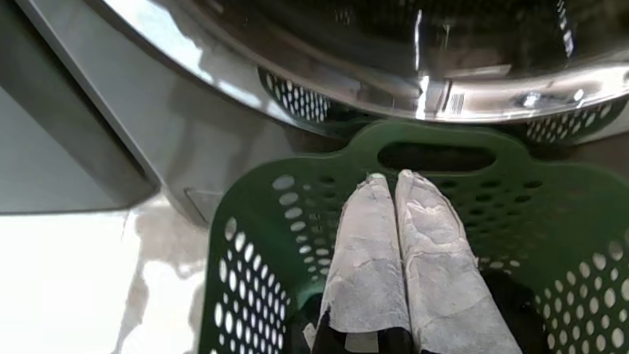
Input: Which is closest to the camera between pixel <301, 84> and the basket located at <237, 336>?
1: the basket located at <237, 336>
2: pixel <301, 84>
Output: 2: pixel <301, 84>
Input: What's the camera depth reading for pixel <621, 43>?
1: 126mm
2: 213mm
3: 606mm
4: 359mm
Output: 4: 359mm
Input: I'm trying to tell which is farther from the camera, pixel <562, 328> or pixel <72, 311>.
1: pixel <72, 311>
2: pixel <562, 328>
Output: 1: pixel <72, 311>
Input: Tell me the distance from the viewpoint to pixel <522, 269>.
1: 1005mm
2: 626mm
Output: 2: 626mm
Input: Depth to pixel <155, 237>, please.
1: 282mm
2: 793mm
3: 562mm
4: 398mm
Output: 2: 793mm
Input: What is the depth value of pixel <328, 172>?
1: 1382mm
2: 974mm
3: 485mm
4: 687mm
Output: 3: 485mm
